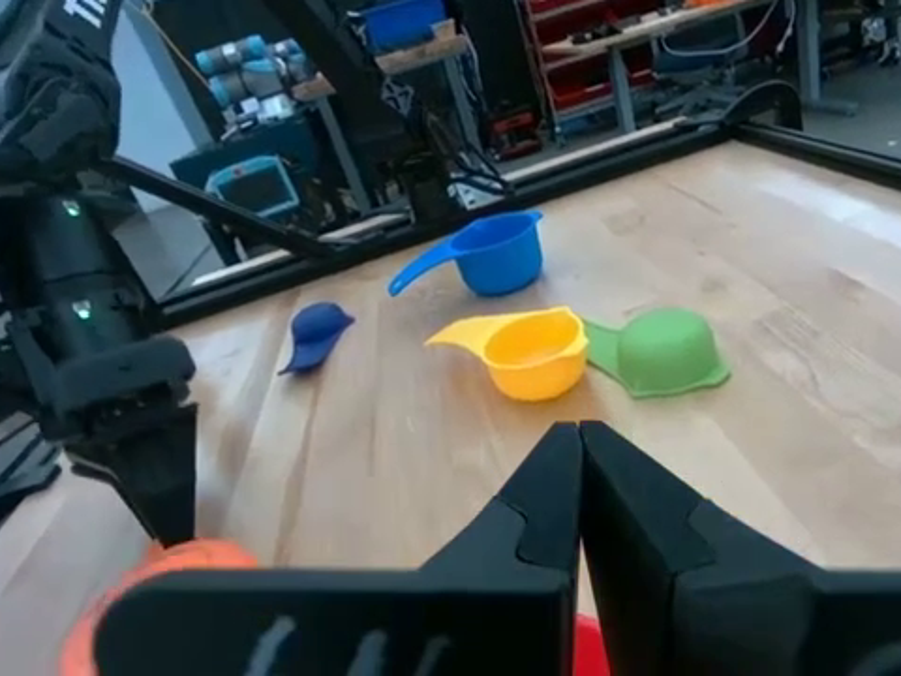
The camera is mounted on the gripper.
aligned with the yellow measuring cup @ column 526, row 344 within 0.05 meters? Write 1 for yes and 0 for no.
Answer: 0
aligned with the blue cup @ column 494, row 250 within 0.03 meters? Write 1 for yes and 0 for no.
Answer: 0
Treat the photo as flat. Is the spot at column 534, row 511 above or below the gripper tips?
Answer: In the photo, the spot at column 534, row 511 is below the gripper tips.
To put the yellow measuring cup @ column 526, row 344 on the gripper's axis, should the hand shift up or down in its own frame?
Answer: Move down.
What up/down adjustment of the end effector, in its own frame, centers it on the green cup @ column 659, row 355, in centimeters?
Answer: You'd move 7.1 centimeters down.
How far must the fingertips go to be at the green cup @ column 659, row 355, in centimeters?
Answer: 24.1 centimeters away.
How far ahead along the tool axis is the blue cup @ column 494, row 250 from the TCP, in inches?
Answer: About 15.7 inches, forward only.
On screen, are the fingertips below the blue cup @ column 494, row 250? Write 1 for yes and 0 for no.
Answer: 1.
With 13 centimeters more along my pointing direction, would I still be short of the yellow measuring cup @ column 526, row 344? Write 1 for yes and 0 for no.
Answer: 1
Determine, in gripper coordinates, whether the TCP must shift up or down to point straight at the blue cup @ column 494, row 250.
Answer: Go down.
